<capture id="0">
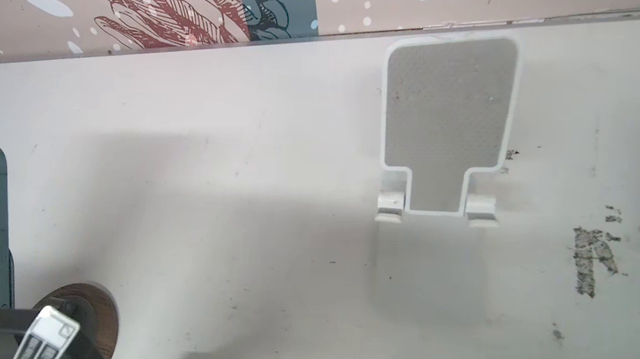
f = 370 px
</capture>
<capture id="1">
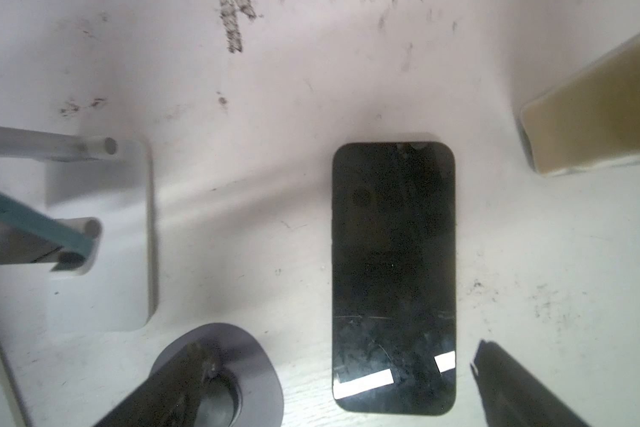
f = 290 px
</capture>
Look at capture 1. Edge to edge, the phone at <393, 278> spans 7 centimeters.
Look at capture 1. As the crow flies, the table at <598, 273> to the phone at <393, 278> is 12 centimeters.
